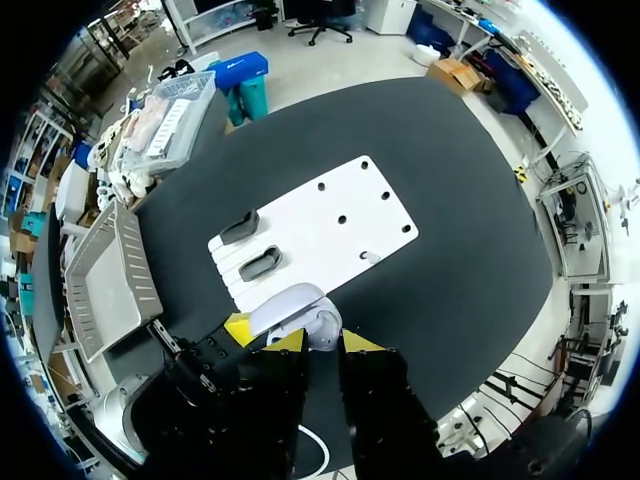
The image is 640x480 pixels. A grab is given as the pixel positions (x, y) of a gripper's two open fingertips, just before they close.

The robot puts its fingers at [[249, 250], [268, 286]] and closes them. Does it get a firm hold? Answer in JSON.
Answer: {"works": true}

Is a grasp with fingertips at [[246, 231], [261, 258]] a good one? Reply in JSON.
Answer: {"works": false, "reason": "finger_hits_object"}

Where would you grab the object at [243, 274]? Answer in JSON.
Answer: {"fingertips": [[256, 251], [272, 279]]}

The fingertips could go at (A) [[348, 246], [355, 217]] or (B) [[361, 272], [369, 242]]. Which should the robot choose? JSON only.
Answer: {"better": "B", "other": "misses"}

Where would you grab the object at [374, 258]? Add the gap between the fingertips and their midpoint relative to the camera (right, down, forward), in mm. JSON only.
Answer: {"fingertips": [[362, 267], [372, 247]], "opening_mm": 33, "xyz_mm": [61, 9, 296]}

